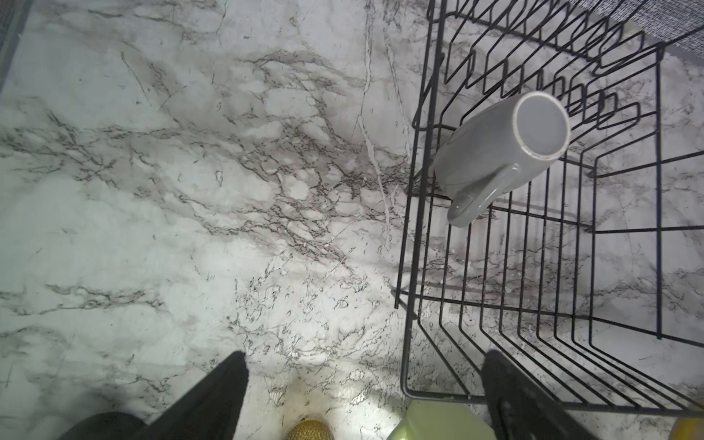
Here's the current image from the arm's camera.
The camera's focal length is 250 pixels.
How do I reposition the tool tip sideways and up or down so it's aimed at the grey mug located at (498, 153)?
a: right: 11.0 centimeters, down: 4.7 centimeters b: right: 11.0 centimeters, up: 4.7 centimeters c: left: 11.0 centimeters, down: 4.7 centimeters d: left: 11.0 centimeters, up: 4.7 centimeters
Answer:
b
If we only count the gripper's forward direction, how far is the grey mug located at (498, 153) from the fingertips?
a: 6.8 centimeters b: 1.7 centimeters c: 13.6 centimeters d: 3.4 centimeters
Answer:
c
